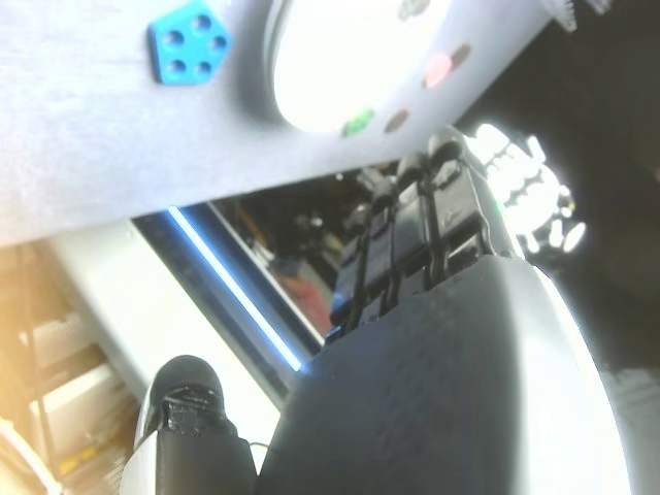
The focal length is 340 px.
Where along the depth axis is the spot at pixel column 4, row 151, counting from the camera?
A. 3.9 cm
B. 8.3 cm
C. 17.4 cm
C
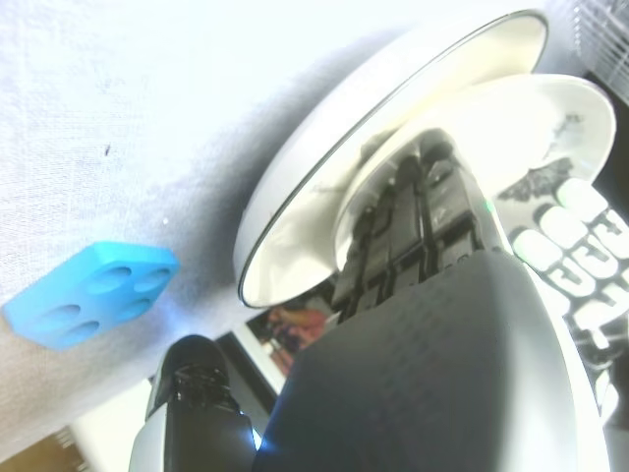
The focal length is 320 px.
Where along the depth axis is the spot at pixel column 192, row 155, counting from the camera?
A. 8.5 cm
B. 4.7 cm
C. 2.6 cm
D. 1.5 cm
A
